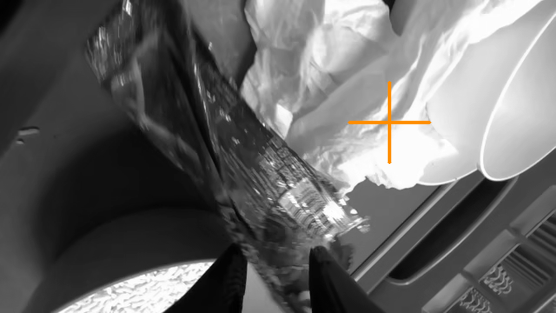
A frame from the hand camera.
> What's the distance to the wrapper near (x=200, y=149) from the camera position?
Roughly 82 millimeters.
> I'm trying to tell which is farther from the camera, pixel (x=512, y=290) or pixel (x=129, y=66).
Pixel (x=512, y=290).
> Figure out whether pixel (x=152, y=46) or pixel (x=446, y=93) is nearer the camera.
Pixel (x=152, y=46).
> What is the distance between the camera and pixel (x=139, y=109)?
Roughly 89 millimeters.
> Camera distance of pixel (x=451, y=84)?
Roughly 144 millimeters.
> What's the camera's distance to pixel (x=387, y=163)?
Roughly 163 millimeters.
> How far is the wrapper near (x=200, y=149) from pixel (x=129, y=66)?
Roughly 37 millimeters.
